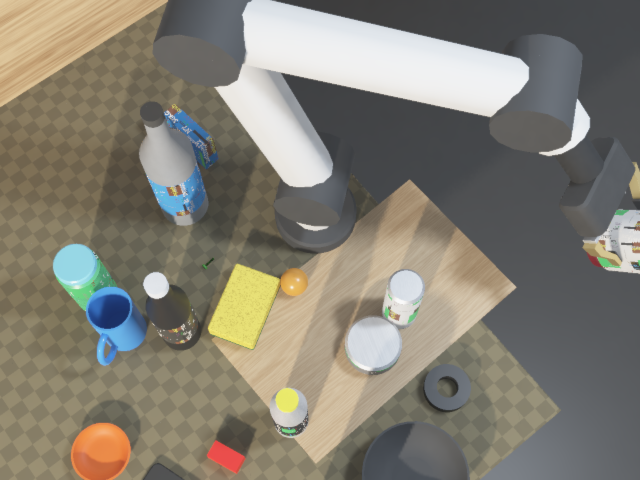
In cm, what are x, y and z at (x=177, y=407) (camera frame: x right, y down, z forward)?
(-21.1, 24.8, 133.7)

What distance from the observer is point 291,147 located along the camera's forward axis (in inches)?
46.11

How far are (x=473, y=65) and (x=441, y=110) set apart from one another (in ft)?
5.027

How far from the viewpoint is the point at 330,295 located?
139.9 centimetres

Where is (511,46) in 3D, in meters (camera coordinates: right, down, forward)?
(0.232, -0.234, 1.093)

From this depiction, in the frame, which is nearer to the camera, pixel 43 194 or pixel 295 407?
pixel 295 407

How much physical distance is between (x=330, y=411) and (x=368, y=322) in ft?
0.469

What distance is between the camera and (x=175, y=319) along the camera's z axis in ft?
4.054

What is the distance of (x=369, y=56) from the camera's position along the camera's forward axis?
100.4 centimetres

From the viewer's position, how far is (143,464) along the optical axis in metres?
1.307

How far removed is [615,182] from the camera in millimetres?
1179

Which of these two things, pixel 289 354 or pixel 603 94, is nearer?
pixel 289 354

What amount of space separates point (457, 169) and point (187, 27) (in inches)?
64.23

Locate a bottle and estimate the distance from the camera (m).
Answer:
[171, 168], 1.263 m

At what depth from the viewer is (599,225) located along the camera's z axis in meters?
1.165

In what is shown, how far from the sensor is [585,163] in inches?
44.86

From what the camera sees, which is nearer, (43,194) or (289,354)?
(289,354)

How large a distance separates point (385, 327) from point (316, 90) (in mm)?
1357

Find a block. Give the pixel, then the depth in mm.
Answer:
[226, 457], 1288 mm
